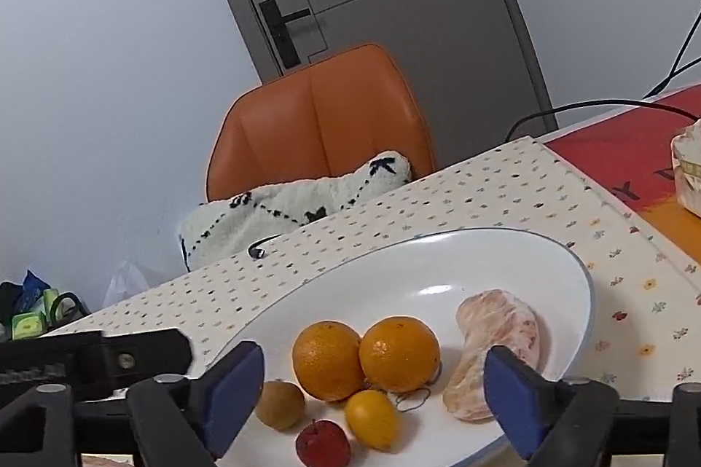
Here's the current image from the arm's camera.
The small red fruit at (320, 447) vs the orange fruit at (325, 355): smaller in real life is the small red fruit.
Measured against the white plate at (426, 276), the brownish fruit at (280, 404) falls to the left in the image.
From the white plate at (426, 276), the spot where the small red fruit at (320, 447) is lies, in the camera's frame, 6 centimeters to the left, 7 centimeters down and 11 centimeters back.
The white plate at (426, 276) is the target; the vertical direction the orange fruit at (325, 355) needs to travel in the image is up.
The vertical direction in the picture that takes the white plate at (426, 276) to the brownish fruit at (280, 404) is down.
